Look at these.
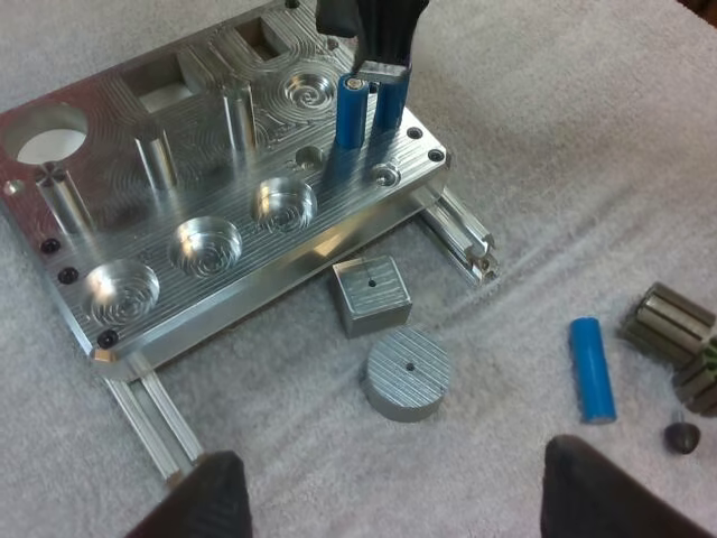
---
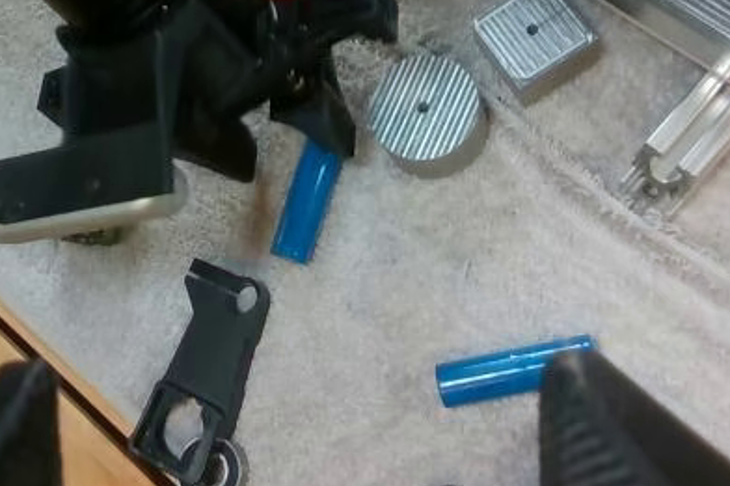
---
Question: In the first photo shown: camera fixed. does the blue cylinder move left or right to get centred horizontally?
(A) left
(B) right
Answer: A

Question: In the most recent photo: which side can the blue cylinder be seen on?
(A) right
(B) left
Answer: A

